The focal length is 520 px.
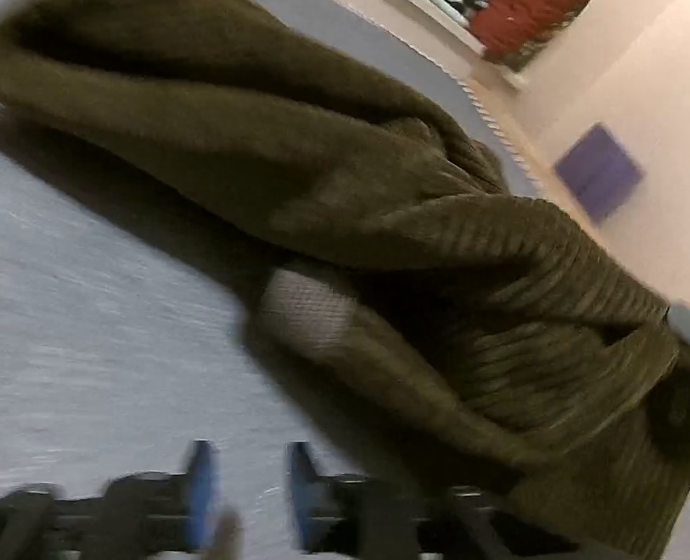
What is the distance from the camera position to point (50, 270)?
20.0 centimetres

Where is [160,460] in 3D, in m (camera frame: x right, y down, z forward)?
(-0.068, 0.067, 0.178)

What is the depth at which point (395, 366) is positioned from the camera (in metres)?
0.20

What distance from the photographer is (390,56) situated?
996mm

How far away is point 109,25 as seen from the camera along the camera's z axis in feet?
0.66

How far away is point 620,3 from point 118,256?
149.6 cm

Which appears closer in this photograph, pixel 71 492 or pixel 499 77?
pixel 71 492

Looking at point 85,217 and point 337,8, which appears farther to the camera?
point 337,8

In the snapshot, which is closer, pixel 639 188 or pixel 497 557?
pixel 497 557

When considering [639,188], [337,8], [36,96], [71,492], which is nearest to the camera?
[71,492]

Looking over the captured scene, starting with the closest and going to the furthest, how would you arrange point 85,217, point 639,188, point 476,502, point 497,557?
point 497,557 → point 476,502 → point 85,217 → point 639,188

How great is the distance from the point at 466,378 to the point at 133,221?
0.589ft

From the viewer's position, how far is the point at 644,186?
1246 mm

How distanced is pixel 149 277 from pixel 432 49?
1179mm

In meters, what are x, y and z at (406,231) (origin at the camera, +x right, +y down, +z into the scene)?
(0.023, -0.018, 0.194)

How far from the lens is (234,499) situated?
188 millimetres

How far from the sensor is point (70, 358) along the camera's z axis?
0.590 feet

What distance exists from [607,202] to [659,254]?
20.3 centimetres

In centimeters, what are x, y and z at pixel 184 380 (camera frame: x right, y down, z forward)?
(-6.7, 4.2, 20.9)

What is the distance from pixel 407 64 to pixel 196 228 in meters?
0.90

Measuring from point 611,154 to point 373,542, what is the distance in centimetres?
133.7

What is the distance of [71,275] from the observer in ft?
0.67

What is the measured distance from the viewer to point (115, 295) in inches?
8.47
